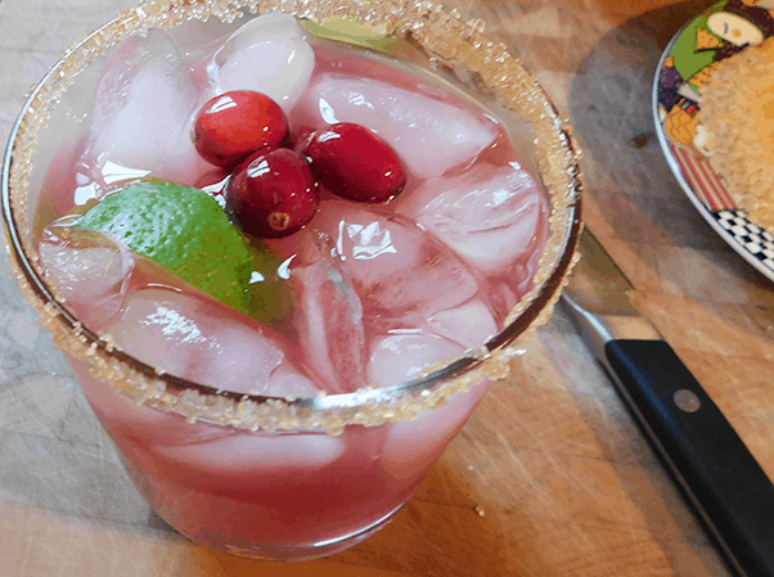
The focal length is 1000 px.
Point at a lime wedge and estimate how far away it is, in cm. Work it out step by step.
Position in the image: (192, 243)
Edges: (109, 194), (279, 294)
Size in pixels = sqrt((279 - 109)^2 + (294 - 194)^2) = 197 px
Physical size: about 3.2 cm
Distance = focal length * physical size / size in pixels = 1000 * 3.2 / 197 = 16.2 cm
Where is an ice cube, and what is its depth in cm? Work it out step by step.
Position in the image: (206, 345)
Edges: (124, 314), (316, 391)
Size in pixels = sqrt((316 - 124)^2 + (391 - 314)^2) = 207 px
Physical size: about 3.2 cm
Distance = focal length * physical size / size in pixels = 1000 * 3.2 / 207 = 15.5 cm
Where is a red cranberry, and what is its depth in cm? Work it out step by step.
Position in the image: (354, 162)
Edges: (304, 139), (403, 188)
Size in pixels = sqrt((403 - 304)^2 + (188 - 139)^2) = 110 px
Physical size: about 2.0 cm
Distance = focal length * physical size / size in pixels = 1000 * 2.0 / 110 = 18.2 cm
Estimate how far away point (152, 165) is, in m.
0.178
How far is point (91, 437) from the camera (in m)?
0.202
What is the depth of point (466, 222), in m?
0.177
